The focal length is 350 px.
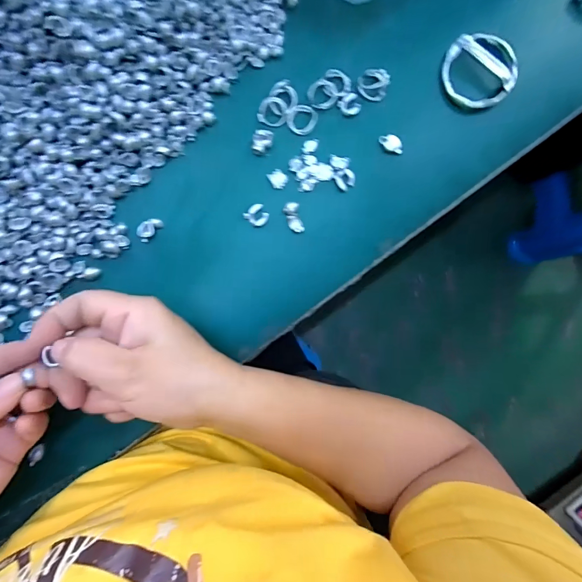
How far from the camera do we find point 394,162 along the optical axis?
0.289 meters

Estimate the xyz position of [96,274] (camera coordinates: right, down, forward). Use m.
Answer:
(-0.146, -0.012, 0.264)

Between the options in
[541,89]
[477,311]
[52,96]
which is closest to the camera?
[52,96]

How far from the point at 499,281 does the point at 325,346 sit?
22.98 inches

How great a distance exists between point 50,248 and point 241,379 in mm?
174

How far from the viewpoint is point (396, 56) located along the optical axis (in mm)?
291

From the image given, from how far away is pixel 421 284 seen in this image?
1032 millimetres

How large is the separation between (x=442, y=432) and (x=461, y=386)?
851mm

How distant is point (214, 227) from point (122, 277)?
3.13 inches

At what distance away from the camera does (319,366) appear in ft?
3.094

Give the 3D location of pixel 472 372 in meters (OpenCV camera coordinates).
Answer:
(0.523, 0.233, 1.007)

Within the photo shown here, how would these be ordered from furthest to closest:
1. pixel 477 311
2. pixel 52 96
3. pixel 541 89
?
pixel 477 311
pixel 541 89
pixel 52 96

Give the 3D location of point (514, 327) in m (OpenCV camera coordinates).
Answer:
(0.683, 0.113, 1.068)

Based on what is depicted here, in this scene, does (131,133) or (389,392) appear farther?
(389,392)

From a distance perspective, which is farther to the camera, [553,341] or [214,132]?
[553,341]

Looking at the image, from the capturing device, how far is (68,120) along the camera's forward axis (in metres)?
0.251

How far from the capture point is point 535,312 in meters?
1.065

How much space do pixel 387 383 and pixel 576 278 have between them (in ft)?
2.155

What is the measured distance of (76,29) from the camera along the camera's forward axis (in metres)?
0.231

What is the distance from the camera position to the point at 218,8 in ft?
0.846

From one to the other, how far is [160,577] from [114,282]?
0.630ft

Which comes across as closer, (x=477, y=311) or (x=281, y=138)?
(x=281, y=138)

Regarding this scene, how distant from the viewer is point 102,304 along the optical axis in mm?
201
